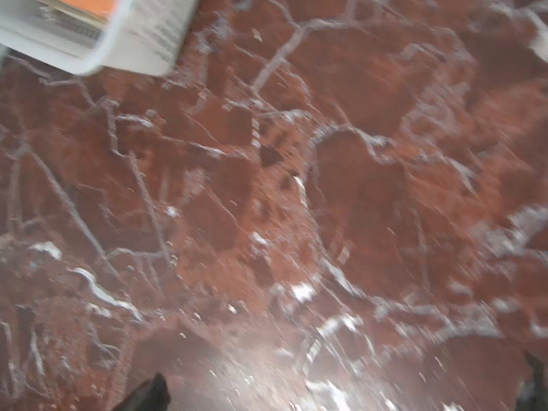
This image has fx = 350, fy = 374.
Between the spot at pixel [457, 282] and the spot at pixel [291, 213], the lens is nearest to the spot at pixel [457, 282].
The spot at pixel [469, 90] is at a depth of 11.0 inches.
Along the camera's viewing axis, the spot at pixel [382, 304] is 11.8 inches out.
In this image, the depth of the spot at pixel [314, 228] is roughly 13.2 inches.
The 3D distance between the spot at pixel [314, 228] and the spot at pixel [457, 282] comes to 5.4 inches.
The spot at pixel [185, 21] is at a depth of 16.2 inches.
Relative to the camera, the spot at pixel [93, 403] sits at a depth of 17.4 inches.
